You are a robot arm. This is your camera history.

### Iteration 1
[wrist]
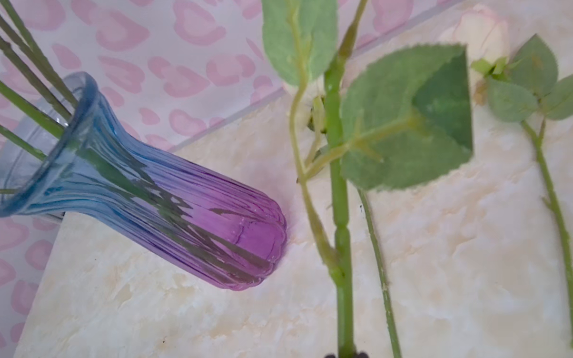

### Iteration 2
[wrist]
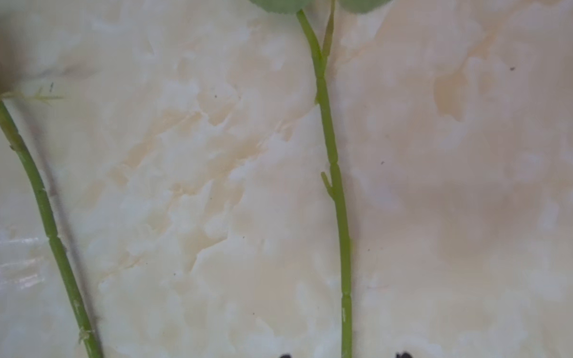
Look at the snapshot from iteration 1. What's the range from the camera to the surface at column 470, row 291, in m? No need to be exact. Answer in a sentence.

It's 0.23 m away.

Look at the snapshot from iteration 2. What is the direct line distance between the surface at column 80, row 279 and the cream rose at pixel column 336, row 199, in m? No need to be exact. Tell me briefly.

Just about 0.15 m.

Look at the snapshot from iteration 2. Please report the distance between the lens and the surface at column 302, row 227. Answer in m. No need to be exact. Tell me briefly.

Approximately 0.16 m.

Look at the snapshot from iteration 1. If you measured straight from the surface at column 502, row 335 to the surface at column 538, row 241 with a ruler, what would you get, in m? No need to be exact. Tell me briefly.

Approximately 0.07 m.

